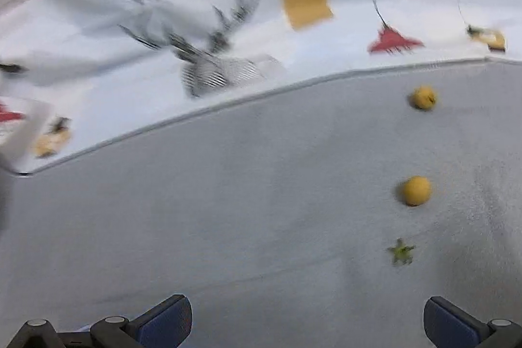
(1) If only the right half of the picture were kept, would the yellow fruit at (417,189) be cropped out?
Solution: no
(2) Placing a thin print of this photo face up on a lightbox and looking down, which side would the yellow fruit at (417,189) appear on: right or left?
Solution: right
